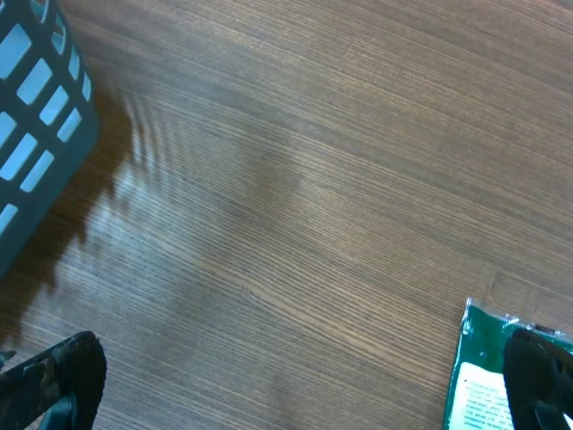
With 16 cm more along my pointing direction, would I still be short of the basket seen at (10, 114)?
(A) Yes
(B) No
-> B
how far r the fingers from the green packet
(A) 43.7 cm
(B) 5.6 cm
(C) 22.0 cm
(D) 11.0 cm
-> C
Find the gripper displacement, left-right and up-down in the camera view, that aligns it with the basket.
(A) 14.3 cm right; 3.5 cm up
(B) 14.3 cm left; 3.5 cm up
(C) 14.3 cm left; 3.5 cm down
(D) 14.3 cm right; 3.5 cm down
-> B
